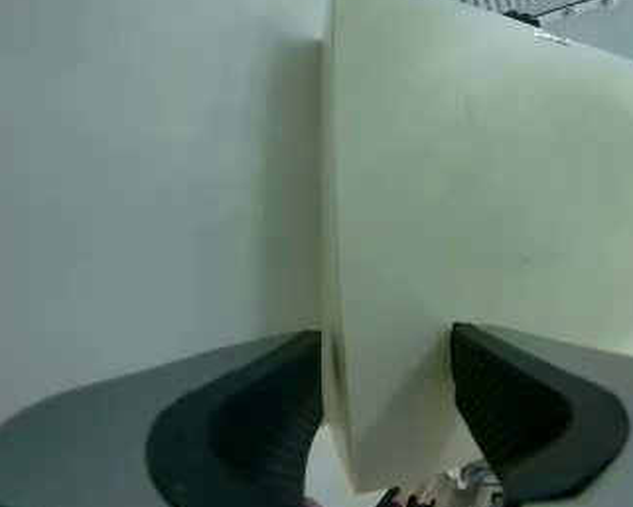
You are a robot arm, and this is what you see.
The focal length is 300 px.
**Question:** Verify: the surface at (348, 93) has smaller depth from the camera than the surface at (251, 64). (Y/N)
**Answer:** Y

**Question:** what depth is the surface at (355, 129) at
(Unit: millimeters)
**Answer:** That's 103 mm.

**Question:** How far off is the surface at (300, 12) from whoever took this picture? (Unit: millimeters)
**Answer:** 161 mm, roughly.

